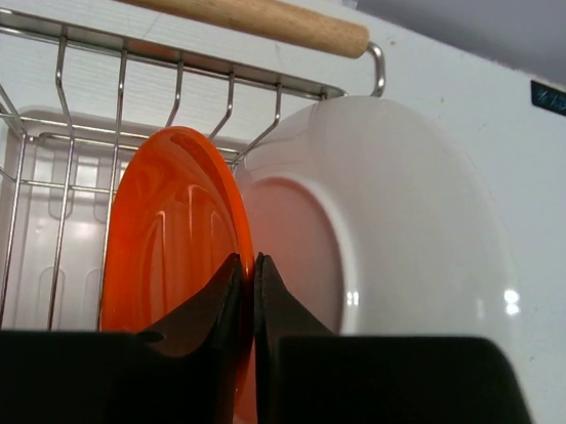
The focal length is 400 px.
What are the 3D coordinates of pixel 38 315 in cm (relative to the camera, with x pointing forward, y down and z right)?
(25.2, 6.8, -16.0)

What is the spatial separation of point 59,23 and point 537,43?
0.504 m

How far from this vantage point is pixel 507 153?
46.9 cm

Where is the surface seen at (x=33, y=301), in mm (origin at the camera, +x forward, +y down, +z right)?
(253, 59, -163)

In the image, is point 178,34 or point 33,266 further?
point 178,34

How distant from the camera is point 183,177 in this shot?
0.191 meters

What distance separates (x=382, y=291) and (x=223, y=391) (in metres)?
0.069

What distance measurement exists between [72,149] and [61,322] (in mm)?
116

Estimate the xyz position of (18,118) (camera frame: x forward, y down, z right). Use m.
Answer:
(0.221, -0.053, -0.150)

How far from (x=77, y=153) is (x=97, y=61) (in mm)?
77

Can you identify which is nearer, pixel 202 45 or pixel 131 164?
pixel 131 164

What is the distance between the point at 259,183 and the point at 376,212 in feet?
0.209

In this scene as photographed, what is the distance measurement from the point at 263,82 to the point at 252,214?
66mm

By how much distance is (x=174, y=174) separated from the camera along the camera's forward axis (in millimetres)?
196

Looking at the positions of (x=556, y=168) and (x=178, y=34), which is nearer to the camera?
(x=178, y=34)

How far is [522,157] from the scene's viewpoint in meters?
0.479

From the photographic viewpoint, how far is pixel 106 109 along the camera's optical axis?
11.65 inches

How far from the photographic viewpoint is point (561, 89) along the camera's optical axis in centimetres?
52.9

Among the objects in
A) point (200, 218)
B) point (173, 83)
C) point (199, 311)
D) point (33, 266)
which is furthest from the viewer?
point (173, 83)

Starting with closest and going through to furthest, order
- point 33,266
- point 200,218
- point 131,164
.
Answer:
point 200,218 < point 131,164 < point 33,266

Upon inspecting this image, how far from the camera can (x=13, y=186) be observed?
0.266 meters

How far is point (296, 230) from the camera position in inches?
6.23

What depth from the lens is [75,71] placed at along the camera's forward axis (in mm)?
292
